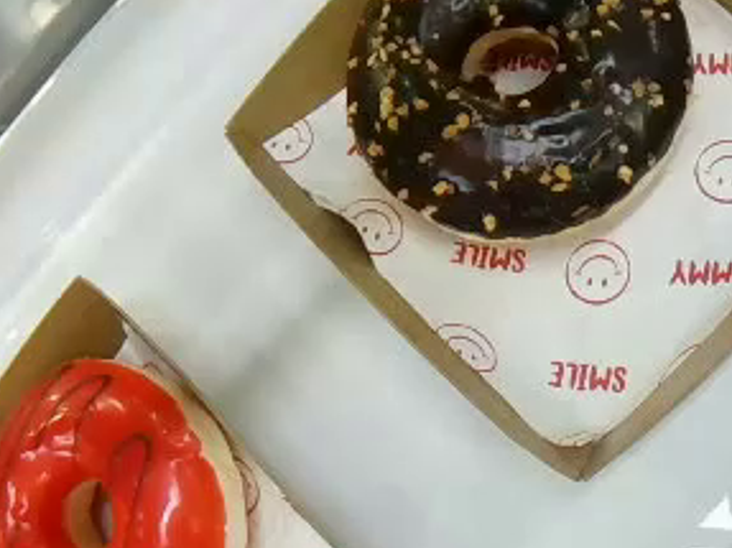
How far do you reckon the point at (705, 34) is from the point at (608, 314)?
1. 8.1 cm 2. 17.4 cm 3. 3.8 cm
1
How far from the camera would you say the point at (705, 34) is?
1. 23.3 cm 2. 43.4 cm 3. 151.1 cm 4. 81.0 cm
1
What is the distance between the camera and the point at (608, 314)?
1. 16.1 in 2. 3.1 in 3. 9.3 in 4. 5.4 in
3
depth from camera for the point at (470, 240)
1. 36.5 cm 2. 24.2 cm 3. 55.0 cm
2
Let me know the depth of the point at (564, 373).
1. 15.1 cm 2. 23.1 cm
2
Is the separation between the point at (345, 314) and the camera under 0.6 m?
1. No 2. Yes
2
